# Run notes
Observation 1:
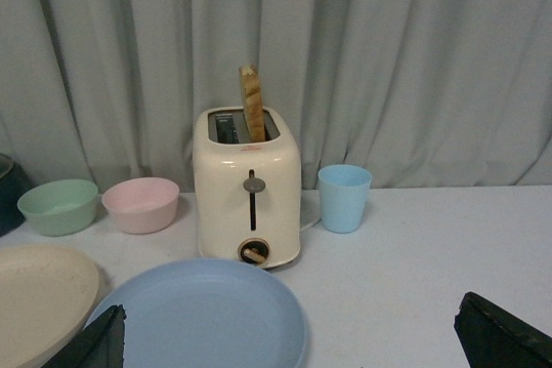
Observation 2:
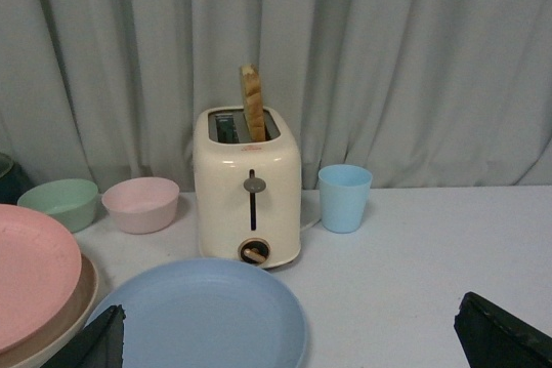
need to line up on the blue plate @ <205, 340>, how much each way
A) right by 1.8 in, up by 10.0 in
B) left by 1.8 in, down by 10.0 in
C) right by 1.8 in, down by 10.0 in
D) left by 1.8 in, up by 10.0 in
B) left by 1.8 in, down by 10.0 in
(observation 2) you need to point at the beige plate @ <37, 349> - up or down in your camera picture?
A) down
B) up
A) down
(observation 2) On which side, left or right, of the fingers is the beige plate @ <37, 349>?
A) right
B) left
B) left
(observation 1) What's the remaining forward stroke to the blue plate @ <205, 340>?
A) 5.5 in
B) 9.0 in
B) 9.0 in
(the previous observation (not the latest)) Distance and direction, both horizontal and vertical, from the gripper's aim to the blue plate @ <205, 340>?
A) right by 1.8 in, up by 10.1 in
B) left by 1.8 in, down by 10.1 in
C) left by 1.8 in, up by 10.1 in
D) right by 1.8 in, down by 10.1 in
B) left by 1.8 in, down by 10.1 in
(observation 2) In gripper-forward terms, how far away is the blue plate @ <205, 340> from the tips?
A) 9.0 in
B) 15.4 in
A) 9.0 in
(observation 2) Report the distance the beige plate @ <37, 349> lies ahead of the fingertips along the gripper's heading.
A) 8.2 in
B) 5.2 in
A) 8.2 in
